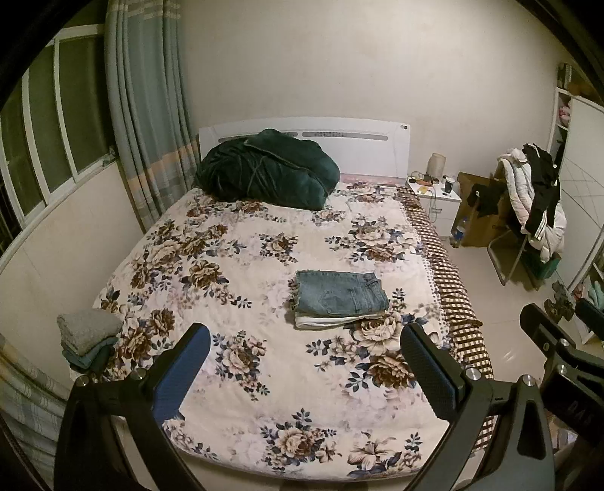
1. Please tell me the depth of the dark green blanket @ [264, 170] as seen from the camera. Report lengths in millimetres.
Around 1392 millimetres.
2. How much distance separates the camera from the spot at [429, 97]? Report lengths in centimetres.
137.4 centimetres, roughly.
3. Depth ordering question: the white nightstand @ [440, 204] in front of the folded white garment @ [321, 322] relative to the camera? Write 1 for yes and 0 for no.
0
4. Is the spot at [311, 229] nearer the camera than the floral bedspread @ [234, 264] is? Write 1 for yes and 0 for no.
0
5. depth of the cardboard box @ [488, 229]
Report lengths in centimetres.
Roughly 168.0 centimetres.
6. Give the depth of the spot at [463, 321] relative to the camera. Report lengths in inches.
I'd say 29.0 inches.
